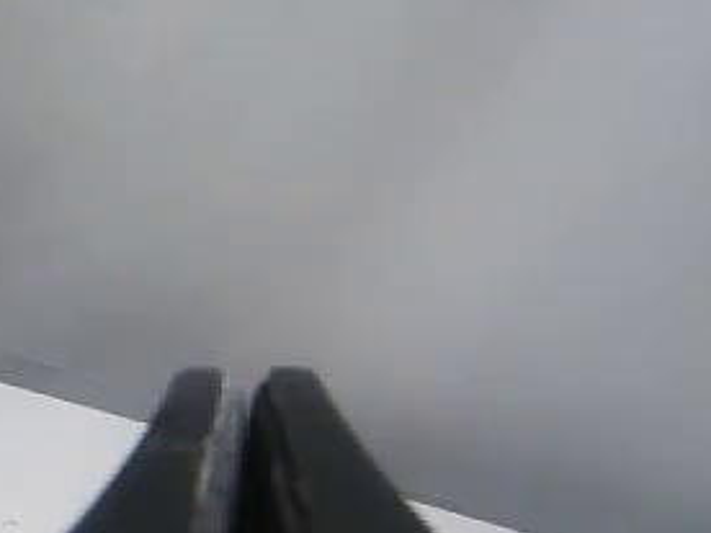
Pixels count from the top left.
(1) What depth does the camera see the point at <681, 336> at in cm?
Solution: Approx. 81.6 centimeters
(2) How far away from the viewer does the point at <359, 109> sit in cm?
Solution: Approx. 80.7 centimeters
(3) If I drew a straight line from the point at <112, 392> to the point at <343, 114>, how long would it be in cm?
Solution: Approx. 25.9 centimeters
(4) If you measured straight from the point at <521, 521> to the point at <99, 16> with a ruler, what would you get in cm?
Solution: Approx. 43.2 centimeters
